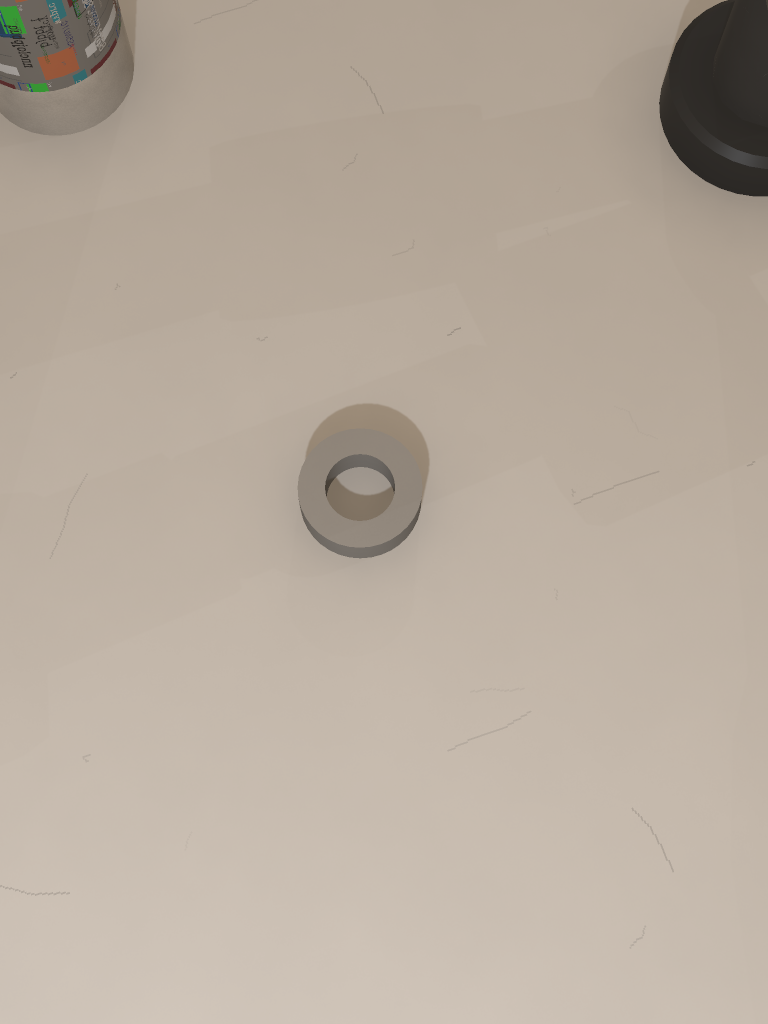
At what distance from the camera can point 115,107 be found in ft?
2.503

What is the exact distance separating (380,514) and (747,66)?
26.6cm

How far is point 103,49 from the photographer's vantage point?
2.360ft

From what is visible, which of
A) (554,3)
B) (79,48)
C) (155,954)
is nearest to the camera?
(155,954)

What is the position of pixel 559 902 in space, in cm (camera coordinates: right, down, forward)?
(7.6, 17.0, 65.5)

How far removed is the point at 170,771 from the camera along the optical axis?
2.201 feet

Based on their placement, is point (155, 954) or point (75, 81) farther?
point (75, 81)

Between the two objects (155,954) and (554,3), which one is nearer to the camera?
(155,954)

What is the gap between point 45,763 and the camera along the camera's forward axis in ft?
2.204

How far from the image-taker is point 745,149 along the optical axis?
2.362 ft

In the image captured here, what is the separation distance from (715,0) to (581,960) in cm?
48.6

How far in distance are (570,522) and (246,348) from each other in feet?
0.579

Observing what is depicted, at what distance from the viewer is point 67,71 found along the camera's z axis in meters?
0.712

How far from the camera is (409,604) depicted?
0.692 m

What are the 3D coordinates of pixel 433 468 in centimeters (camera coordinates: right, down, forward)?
(2.3, -2.1, 71.1)

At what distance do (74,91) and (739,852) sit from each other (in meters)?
0.471

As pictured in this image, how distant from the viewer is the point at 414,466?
2.268 ft

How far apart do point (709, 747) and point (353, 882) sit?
0.169 meters

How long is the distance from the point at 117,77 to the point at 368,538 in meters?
0.268

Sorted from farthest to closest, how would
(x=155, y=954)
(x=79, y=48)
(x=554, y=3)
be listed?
(x=554, y=3) → (x=79, y=48) → (x=155, y=954)

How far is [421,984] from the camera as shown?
0.645m

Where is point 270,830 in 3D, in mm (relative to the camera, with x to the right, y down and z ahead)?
(-50, 140, 664)
